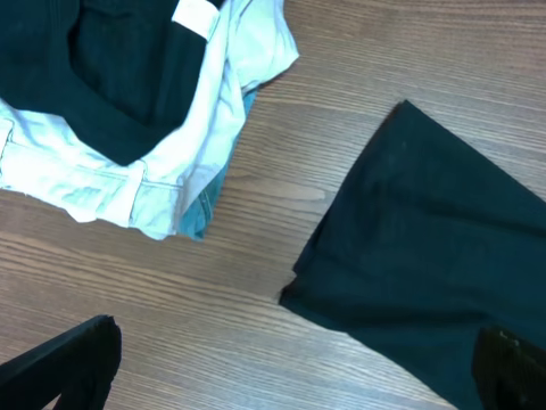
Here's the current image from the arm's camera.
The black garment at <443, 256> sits 0.329 metres from the gripper's fingertips.
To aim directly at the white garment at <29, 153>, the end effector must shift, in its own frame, down.
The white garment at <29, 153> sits 0.339 metres from the gripper's fingertips.
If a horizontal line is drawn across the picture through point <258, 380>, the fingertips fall above it.
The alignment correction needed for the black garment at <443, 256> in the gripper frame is 0.151 metres right and 0.146 metres down.
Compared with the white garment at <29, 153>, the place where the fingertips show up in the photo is lower.
